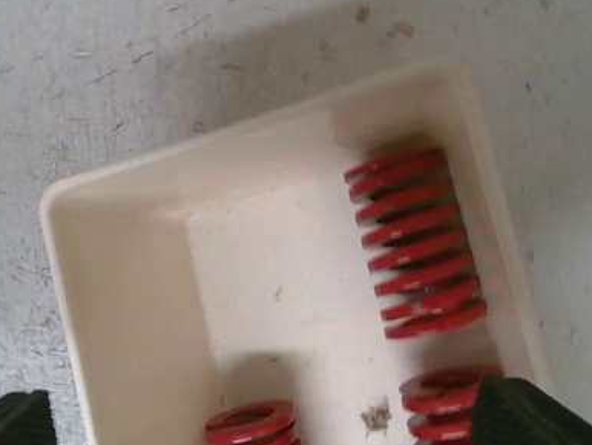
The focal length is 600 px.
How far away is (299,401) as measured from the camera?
201 millimetres

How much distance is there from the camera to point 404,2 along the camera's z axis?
19.5 centimetres

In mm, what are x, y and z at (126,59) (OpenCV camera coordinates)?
(-64, -61, 218)

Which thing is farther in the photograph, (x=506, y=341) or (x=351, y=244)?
(x=351, y=244)

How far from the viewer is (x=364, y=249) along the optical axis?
0.196 meters

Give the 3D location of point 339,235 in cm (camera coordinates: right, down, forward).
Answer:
(1.4, 0.4, 19.8)

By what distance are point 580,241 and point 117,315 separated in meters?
0.137

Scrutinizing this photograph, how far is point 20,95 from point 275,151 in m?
0.131

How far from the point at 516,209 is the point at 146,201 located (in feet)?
0.367

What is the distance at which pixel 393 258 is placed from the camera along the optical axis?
0.547 ft

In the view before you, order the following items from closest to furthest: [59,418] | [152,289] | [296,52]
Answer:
[152,289], [296,52], [59,418]

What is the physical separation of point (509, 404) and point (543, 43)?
0.137 metres

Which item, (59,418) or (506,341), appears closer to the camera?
(506,341)

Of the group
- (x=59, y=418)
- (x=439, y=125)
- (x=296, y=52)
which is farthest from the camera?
(x=59, y=418)

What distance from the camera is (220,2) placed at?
0.209 m

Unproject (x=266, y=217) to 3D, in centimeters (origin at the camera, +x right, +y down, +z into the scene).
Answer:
(-1.0, -0.2, 20.4)

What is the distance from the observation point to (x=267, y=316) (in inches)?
8.02

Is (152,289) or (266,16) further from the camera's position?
(266,16)

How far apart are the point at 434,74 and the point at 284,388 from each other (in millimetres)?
119

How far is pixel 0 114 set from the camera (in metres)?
0.230

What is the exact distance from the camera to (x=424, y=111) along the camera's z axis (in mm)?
150

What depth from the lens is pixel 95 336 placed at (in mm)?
151

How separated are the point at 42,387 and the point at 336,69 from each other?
0.535 ft
